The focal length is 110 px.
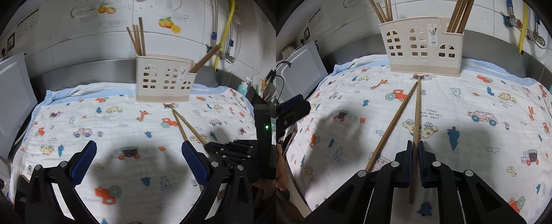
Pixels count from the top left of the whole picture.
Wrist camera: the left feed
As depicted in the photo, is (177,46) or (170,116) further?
(177,46)

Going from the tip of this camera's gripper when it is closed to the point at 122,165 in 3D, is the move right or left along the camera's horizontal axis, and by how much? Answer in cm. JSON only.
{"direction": "left", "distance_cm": 2.9}

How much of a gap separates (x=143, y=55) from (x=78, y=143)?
0.283 m

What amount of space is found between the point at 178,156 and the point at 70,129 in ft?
0.859

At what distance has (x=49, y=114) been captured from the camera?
0.261 metres

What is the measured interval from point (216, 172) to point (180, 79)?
28.9cm

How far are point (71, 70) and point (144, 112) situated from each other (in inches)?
12.20

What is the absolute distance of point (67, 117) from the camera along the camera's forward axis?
0.857ft

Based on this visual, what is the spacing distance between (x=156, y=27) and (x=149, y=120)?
346mm

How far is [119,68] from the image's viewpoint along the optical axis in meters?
0.360

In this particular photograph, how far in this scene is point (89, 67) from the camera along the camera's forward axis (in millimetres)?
332

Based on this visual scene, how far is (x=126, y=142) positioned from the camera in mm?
216

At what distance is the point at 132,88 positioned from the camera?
0.393 meters

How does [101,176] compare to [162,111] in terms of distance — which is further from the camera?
[162,111]

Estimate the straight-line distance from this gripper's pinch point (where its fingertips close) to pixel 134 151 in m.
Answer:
0.082

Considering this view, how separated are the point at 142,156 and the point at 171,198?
99 millimetres

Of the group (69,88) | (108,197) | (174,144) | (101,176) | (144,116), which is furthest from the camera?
(69,88)

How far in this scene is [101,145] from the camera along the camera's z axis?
0.668 ft

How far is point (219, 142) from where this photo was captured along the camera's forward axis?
0.211 m

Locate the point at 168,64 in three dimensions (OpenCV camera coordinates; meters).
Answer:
(0.080, -0.127, 0.260)

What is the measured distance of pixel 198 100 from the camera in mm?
363

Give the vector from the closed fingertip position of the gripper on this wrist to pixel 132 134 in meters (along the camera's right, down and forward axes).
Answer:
(-0.013, 0.017, 0.103)

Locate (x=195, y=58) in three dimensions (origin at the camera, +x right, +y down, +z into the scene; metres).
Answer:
(0.268, -0.255, 0.408)

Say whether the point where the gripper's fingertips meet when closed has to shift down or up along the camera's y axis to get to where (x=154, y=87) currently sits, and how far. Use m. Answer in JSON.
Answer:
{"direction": "up", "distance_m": 0.105}

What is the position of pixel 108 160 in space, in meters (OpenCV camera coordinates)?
(-0.058, 0.092, 0.180)

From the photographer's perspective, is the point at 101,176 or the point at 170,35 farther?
the point at 170,35

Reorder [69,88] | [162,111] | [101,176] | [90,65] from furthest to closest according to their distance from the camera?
[69,88] > [90,65] > [162,111] > [101,176]
